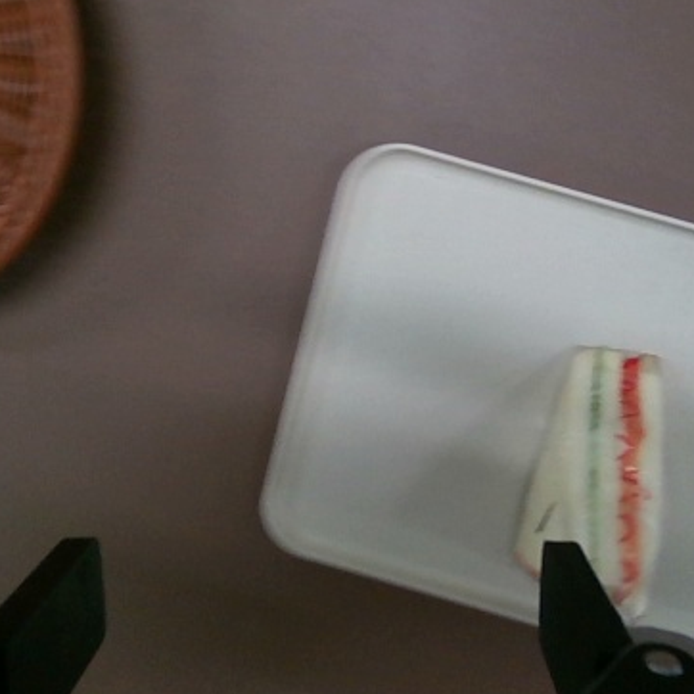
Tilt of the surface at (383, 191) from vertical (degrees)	88
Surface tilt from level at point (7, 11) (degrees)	5
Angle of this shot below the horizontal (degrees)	73
